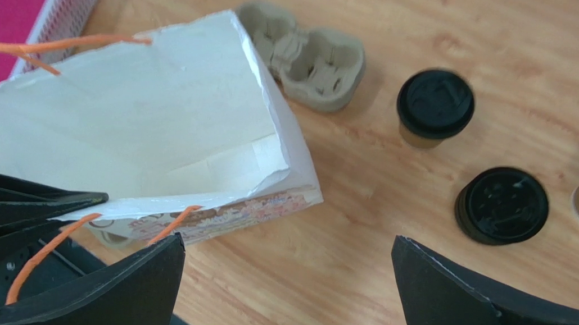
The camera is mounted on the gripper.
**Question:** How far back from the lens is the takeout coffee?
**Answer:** 421 millimetres

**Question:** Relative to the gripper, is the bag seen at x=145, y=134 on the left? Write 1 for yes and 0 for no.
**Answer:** 1

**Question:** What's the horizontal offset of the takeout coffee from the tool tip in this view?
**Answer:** right by 171 millimetres

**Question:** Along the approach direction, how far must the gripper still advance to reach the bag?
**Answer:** 207 millimetres

